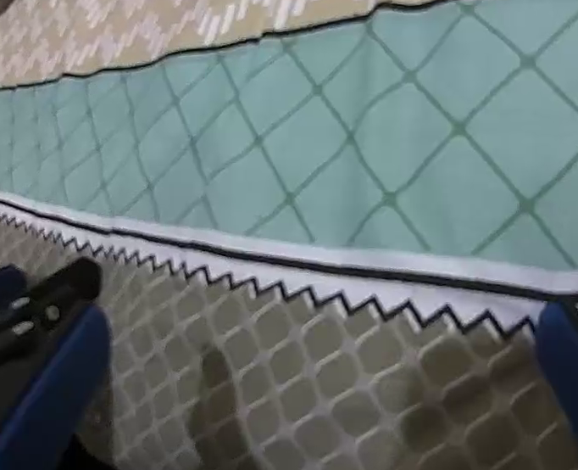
Q1. hey which is further back, the surface at (155, 332) or the surface at (23, 149)
A1. The surface at (23, 149).

Q2. The surface at (32, 84) closer than 20 centimetres to the lens?
A2. No.

Q3. What depth does the camera see the surface at (386, 452) at? No need to be exact. Spell it out.
A3. Twelve centimetres.

